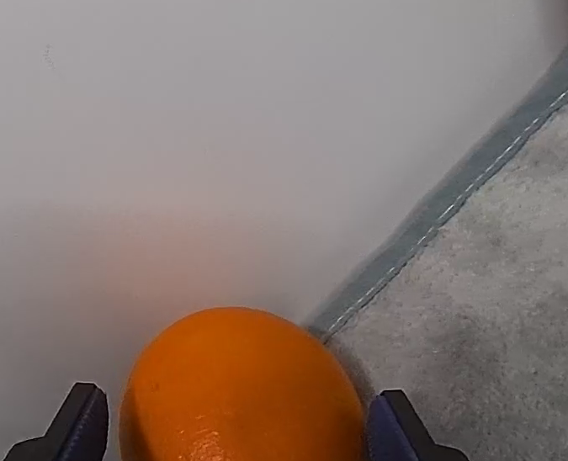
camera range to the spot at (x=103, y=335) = 12 cm
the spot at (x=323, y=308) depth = 14 cm
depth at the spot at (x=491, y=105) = 13 cm
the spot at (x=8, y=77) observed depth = 8 cm
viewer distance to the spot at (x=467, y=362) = 11 cm
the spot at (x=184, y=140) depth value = 10 cm
